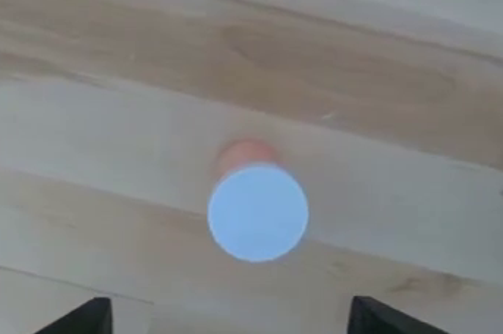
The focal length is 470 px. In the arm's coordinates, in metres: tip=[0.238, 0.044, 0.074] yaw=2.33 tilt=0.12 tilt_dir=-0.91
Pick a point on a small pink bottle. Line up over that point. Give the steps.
Small pink bottle: pixel (258, 208)
Going straight down, the gripper lands at: (237, 270)
Error right in the picture ≈ 0.006 m
Error up in the picture ≈ 0.018 m
Picture right, in the arm's axes = (cos(yaw), sin(yaw)) = (cos(2.33), sin(2.33)) = (-0.688, 0.725)
Picture up, in the arm's axes = (-sin(yaw), cos(yaw)) = (-0.725, -0.688)
Move = error right * picture right + error up * picture up = 0.006 * (-0.688, 0.725) + 0.018 * (-0.725, -0.688) = (-0.017, -0.008) m
Target = tip + move = (0.238, 0.044) + (-0.017, -0.008) = (0.221, 0.036) m
Distance to move = sqrt((-0.017)^2 + (-0.008)^2) = 0.019 m
Lined up before the move (within 0.02 m)? 0.019 < 0.02, so yes
